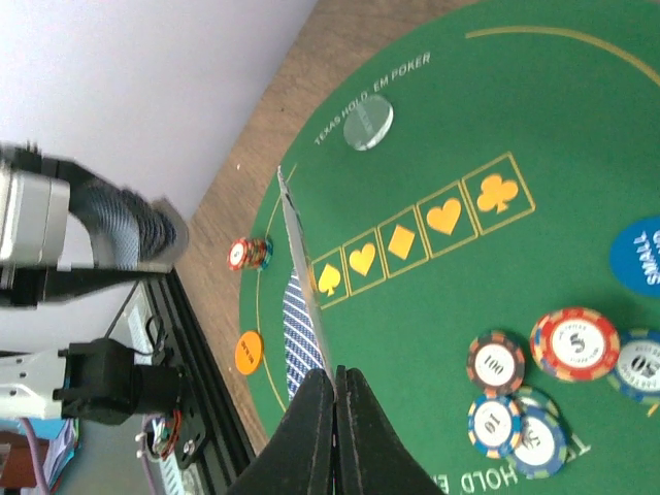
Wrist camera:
For this image, determine the depth of the spot at column 432, row 442. Tell me briefly. Answer: Depth: 0.296 meters.
Find the distance between the spot at column 293, row 128 and the spot at column 432, row 442. Answer in a sentence. Answer: I'd say 0.419 meters.
distance from camera to the spot at column 399, row 230? Tell me briefly. Answer: Maybe 0.374 meters.
